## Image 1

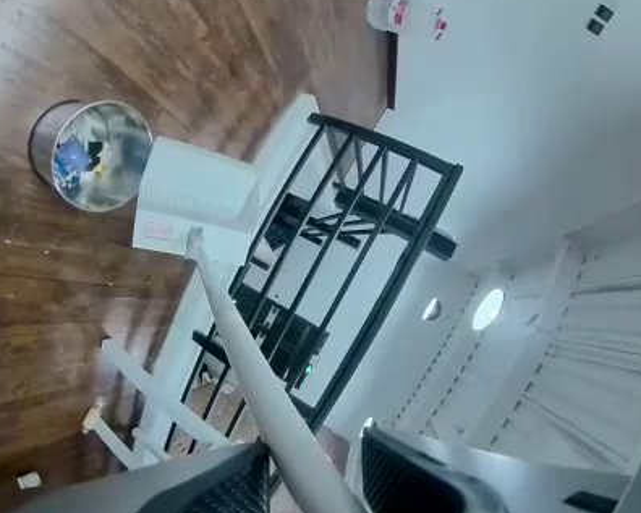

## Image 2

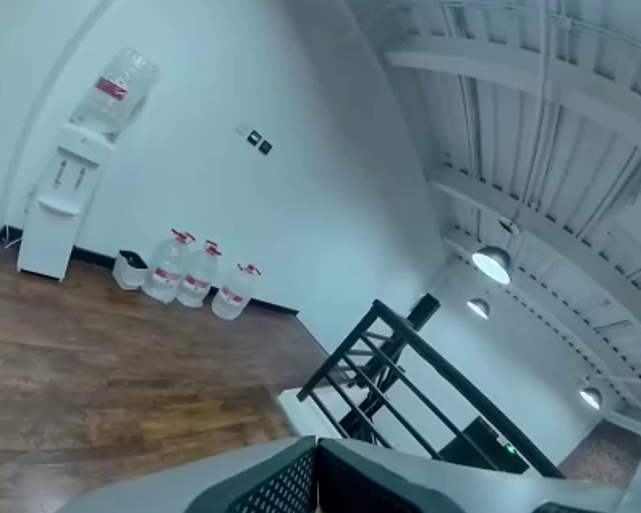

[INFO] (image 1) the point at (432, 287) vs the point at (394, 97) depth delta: 2.71 metres
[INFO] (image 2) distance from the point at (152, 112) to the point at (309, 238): 1.79 metres
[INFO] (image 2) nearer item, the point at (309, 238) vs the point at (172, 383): The point at (172, 383)
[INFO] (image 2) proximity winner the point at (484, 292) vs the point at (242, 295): The point at (242, 295)
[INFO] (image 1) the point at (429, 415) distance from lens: 3.71 metres
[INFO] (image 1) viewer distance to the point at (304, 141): 1.40 metres
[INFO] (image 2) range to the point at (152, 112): 1.28 metres
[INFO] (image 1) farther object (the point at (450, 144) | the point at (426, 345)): The point at (426, 345)
